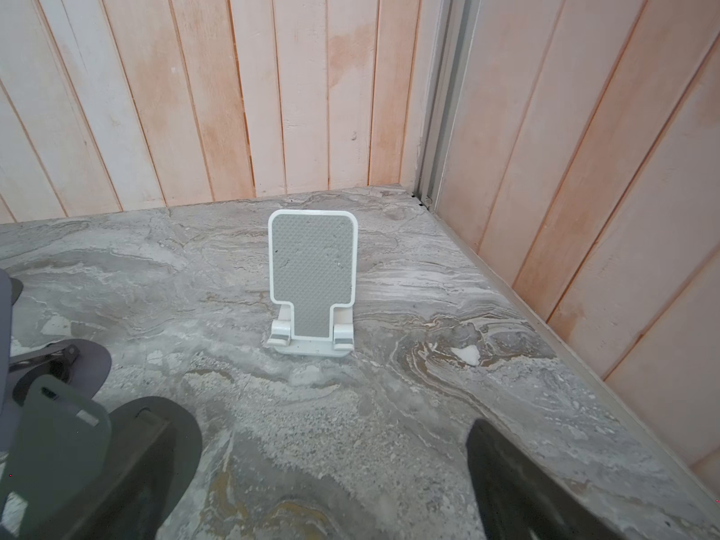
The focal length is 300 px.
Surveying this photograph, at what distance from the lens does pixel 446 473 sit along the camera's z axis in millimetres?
190

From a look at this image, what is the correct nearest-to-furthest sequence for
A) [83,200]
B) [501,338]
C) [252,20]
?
[501,338]
[252,20]
[83,200]

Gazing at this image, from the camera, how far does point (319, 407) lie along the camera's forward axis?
0.211 metres

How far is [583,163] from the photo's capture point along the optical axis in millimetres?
305

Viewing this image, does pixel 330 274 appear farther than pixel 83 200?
No

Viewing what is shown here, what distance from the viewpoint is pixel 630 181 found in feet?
0.896

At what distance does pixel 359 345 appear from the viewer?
254 millimetres

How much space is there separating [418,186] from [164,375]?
0.446m

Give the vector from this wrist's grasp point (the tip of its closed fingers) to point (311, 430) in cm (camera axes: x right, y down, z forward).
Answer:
(-1.9, 5.1, 10.4)

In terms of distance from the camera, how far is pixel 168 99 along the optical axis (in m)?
0.364

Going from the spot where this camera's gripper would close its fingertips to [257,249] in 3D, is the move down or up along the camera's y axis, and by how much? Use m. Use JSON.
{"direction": "up", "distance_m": 0.072}

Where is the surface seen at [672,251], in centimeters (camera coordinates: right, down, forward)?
(22.6, -1.3, 25.6)

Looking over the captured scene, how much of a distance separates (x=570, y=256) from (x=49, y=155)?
2.089 feet

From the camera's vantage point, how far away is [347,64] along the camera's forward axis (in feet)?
1.344

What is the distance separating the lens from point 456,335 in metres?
0.271

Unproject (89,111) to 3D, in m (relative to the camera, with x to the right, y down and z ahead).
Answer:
(-0.349, -0.192, 0.341)

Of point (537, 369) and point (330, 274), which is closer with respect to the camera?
point (330, 274)

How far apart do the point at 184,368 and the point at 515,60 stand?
43.9cm

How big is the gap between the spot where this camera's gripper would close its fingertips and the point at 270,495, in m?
0.110

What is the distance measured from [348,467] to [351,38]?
1.481 feet

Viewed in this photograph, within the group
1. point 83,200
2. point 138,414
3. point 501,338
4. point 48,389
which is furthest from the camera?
point 83,200

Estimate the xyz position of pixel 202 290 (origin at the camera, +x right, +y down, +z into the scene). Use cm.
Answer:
(-16.1, 2.0, 28.9)

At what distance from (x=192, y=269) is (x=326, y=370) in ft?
0.630

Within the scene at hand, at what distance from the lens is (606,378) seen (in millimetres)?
311

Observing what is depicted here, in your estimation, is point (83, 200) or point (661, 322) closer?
point (661, 322)

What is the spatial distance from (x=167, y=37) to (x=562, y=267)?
0.509 meters

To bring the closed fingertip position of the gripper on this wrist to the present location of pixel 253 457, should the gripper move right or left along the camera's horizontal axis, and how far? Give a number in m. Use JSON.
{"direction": "left", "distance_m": 0.053}
